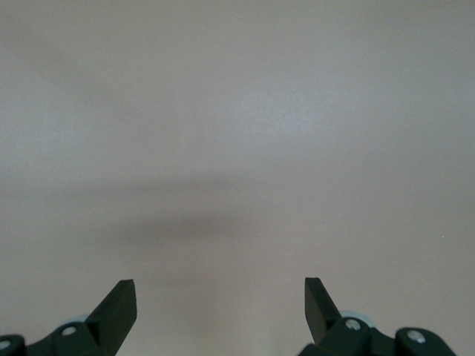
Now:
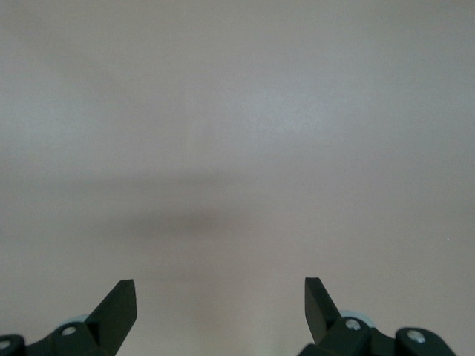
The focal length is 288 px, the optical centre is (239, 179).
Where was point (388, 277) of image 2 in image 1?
[385, 276]
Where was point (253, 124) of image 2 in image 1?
[245, 128]
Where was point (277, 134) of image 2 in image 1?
[269, 137]
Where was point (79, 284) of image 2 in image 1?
[78, 290]
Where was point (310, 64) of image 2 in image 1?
[299, 67]
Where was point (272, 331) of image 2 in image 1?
[270, 334]
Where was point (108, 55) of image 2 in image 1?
[101, 65]
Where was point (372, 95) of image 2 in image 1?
[363, 95]
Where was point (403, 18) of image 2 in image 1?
[390, 18]
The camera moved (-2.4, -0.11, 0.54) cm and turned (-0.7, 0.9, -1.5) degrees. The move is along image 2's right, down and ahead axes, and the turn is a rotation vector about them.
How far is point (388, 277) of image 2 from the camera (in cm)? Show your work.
Match in image 1: (385, 276)
Lens distortion: small
With the camera's turn undone = (385, 276) rotated by (0.7, -0.9, 1.5) degrees = (376, 275)
Shift in x = 376 - 388 = -12 px
Pixels from centre = 376 - 239 = 137 px
Depth = (focal length * move right - pixels from centre * move ahead) / shift = (288 * (-2.4) - 137 * 0.54) / (-12) = (-691.2 - 73.98) / (-12) = -765.18 / (-12) = 63.8 cm
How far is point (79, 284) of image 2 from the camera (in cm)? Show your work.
Match in image 1: (78, 290)
Lens distortion: small
With the camera's turn undone = (78, 290) rotated by (0.7, -0.9, 1.5) degrees = (70, 283)
Shift in x = 70 - 79 = -9 px, too small to triangulate
Estimated depth: about 66.2 cm
